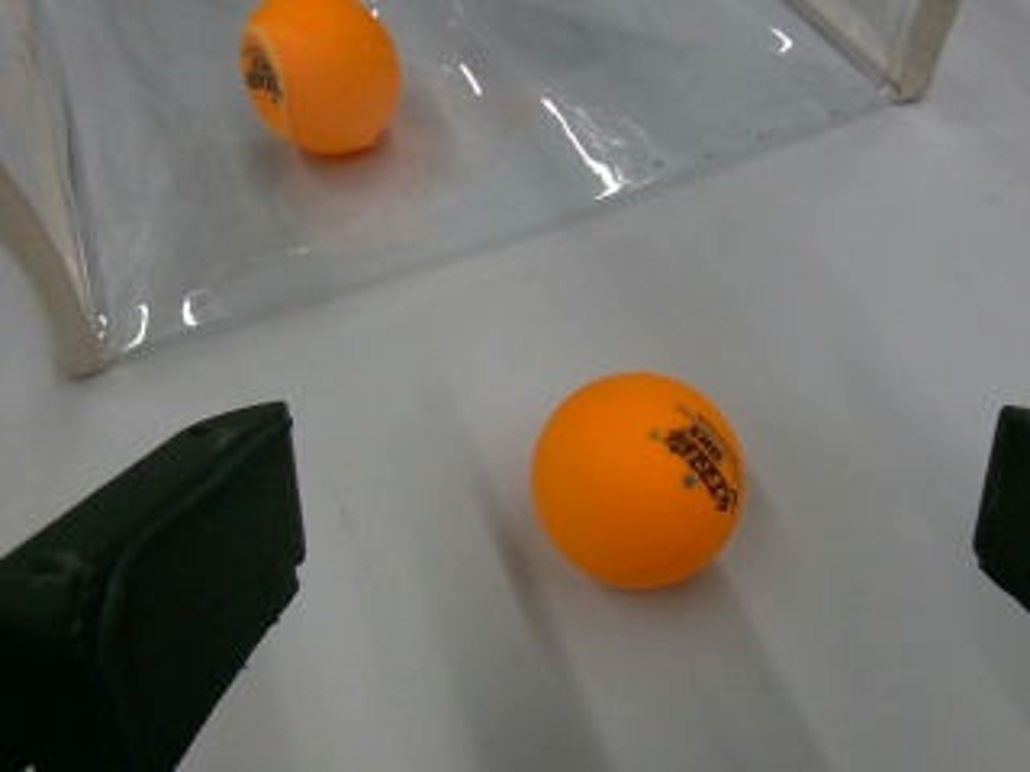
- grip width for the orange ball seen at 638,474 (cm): 3.7
